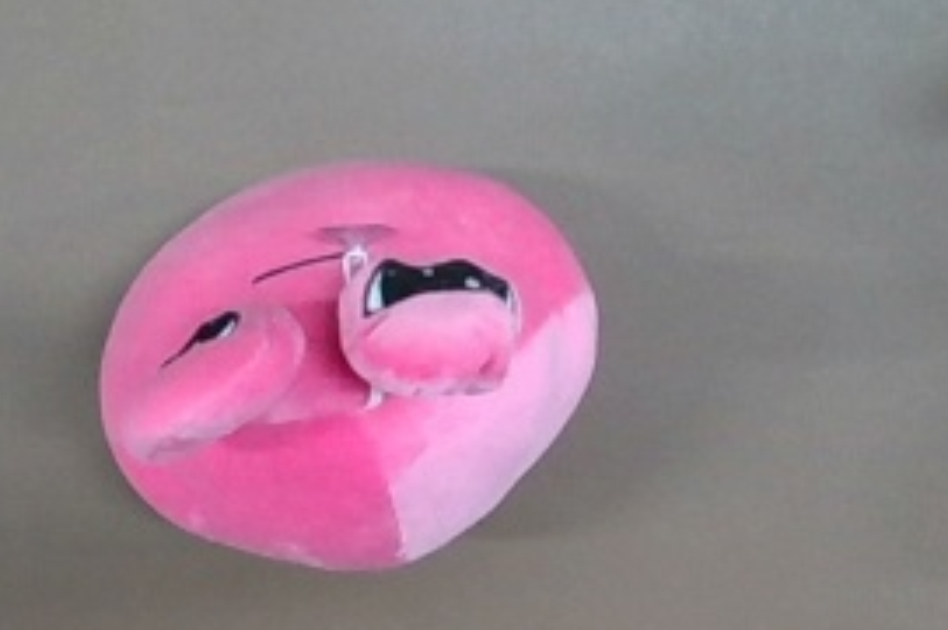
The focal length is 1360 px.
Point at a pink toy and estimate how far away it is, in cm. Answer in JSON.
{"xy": [348, 355], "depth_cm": 40.8}
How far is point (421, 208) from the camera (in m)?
0.470
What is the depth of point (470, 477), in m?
0.475
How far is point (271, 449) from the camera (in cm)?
44.6
